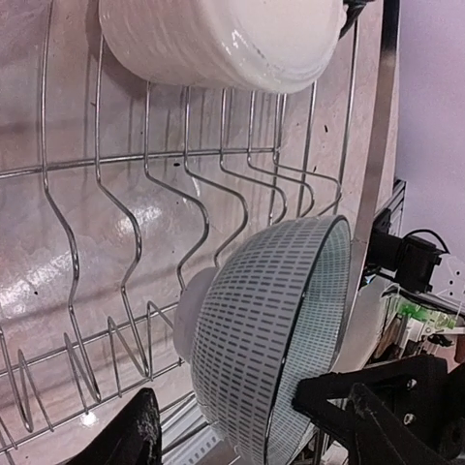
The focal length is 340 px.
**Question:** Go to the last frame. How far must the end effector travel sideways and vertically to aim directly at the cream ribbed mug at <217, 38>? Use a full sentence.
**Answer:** To face the cream ribbed mug at <217, 38> head-on, the hand should translate 1.1 cm left and 10.1 cm up.

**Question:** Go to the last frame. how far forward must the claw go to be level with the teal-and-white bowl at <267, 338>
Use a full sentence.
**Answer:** Looking down the gripper's axis, the fingertips are behind the teal-and-white bowl at <267, 338> by 1.5 cm.

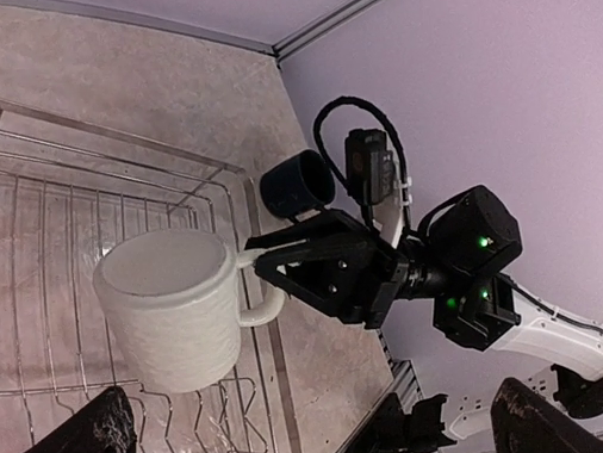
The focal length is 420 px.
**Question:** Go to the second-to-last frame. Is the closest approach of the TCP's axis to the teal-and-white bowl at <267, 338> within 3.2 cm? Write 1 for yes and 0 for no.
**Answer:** 1

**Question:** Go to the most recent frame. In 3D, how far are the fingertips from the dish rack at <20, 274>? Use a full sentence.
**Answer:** The dish rack at <20, 274> sits 34.6 cm from the gripper's fingertips.

